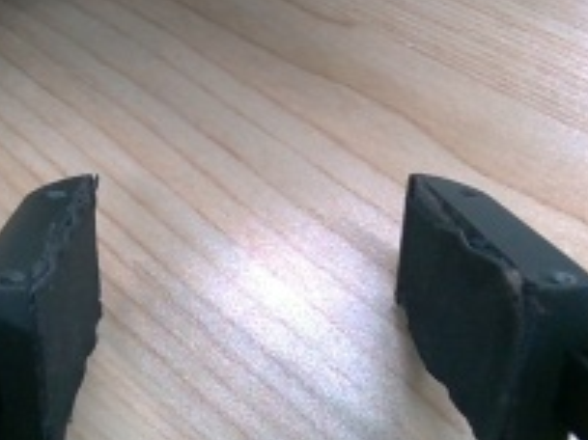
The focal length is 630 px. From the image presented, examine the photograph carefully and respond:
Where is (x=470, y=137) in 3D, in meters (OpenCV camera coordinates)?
(0.034, -0.017, 0.131)

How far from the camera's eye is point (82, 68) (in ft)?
0.456

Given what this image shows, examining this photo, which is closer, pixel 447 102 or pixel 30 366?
pixel 30 366

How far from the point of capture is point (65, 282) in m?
0.075

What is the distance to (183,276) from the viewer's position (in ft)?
0.380

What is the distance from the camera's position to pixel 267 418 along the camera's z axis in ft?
0.343

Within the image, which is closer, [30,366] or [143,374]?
[30,366]

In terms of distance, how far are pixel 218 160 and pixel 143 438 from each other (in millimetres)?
55

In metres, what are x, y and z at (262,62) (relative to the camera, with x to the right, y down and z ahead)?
(-0.007, -0.035, 0.140)

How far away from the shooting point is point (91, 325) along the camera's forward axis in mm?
95

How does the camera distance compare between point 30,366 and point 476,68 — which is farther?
point 476,68

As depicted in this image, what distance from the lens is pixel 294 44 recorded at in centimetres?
14.3

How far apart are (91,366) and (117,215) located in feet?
0.098

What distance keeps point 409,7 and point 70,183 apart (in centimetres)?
9.5

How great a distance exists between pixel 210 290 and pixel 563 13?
3.95 inches

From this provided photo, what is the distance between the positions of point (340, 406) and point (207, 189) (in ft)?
0.156

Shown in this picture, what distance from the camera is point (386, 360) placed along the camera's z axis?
0.110m

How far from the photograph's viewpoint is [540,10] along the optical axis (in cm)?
14.7

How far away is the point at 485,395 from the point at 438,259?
17 millimetres

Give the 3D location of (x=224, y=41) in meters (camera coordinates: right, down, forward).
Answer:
(-0.016, -0.041, 0.143)

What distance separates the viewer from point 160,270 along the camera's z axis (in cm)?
11.6
